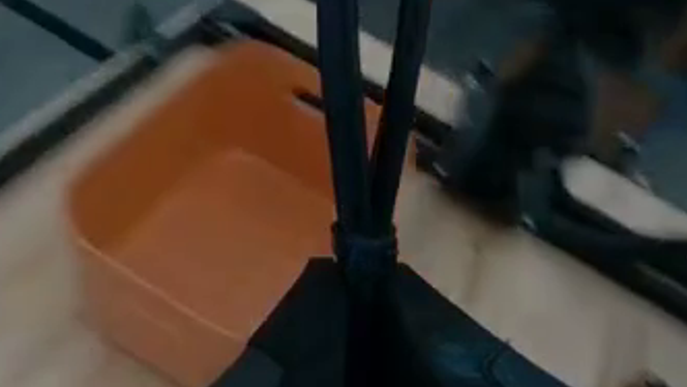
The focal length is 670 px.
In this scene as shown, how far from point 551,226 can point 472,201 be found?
8.7cm

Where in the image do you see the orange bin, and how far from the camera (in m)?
(218, 230), 0.595 m

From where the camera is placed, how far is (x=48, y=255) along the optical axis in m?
0.524

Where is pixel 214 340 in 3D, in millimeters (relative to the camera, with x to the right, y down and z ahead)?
(-80, 90, 410)

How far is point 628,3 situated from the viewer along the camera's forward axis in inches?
18.39

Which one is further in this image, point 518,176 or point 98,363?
point 518,176

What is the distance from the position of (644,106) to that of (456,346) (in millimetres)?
2634

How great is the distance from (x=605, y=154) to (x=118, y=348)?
7.970ft

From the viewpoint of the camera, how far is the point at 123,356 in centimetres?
49.2

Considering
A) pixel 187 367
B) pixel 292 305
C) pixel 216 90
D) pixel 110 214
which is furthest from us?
pixel 216 90

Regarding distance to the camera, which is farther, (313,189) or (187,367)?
(313,189)

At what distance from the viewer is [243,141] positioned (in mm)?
658

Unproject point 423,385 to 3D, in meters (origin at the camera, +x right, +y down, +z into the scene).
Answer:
(0.009, 0.022, 0.076)

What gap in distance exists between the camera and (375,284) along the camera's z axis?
10.0 cm

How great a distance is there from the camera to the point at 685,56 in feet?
7.531

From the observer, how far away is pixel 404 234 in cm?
67.8

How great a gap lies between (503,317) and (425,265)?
0.289ft

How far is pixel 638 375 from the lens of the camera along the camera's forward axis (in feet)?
2.159
